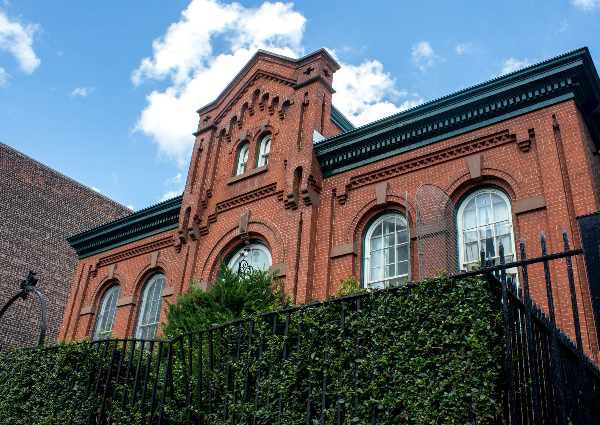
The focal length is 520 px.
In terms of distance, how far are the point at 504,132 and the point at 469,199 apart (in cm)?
155

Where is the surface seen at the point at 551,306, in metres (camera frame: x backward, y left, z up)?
(-4.53, -2.20, -0.83)

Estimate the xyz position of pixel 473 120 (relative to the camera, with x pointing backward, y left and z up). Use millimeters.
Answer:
(-11219, -3774, 1995)

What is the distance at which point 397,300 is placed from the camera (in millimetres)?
5508

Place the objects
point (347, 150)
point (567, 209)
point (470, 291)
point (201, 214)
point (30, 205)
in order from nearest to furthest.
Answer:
1. point (470, 291)
2. point (567, 209)
3. point (347, 150)
4. point (201, 214)
5. point (30, 205)

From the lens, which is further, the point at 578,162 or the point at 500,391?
the point at 578,162

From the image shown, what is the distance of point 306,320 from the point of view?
6023 millimetres

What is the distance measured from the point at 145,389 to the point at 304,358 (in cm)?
249

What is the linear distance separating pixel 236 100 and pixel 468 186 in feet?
27.9

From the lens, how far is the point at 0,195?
23188 mm

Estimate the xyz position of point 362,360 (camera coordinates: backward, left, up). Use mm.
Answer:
(-5422, -660, -1554)

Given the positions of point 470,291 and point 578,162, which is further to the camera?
point 578,162

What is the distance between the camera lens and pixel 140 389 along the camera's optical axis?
302 inches

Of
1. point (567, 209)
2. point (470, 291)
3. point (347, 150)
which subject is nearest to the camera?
point (470, 291)

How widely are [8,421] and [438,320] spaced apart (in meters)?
7.60

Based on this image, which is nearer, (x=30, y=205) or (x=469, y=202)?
(x=469, y=202)

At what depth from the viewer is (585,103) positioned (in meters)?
10.7

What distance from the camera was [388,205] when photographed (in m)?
12.1

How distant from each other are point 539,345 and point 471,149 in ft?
23.0

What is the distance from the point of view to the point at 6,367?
31.0 feet

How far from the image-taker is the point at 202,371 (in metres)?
6.98

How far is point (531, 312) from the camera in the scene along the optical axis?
467 centimetres

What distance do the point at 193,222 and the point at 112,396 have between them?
777 cm
